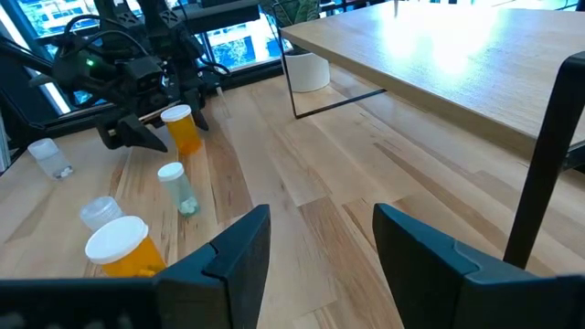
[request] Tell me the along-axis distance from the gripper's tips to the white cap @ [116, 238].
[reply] About 10.4 centimetres.
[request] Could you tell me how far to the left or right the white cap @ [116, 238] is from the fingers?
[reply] Around 15.5 centimetres left.
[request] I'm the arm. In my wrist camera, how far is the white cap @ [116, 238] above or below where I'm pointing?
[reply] Jog 8.2 centimetres down.
